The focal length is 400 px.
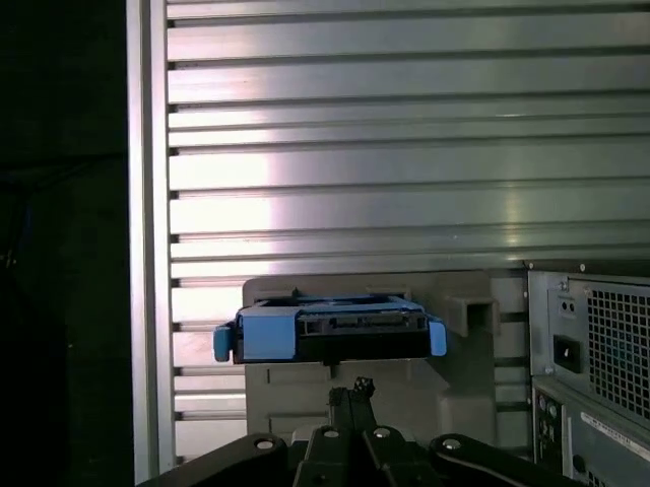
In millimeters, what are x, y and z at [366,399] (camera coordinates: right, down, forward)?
(16, 58, 154)

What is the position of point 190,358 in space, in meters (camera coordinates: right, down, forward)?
(-0.120, 0.099, 0.357)

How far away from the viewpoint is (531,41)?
0.360 m

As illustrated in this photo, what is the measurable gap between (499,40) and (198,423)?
43.8 cm

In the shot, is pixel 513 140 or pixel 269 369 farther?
pixel 513 140

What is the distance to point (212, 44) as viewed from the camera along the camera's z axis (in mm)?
364

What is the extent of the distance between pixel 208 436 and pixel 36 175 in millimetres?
1112

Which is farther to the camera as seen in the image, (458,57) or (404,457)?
(458,57)

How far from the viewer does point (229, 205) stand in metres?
0.361

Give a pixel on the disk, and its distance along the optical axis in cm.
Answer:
(330, 333), 20.4 cm

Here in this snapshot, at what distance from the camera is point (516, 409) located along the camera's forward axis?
1.158 ft

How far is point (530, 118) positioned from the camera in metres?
0.361

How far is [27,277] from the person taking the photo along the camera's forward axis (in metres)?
1.156

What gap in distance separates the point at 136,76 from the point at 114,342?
99.1 centimetres

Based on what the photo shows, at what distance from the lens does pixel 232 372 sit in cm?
35.7

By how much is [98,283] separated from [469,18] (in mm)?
1158

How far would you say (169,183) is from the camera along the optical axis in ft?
1.196
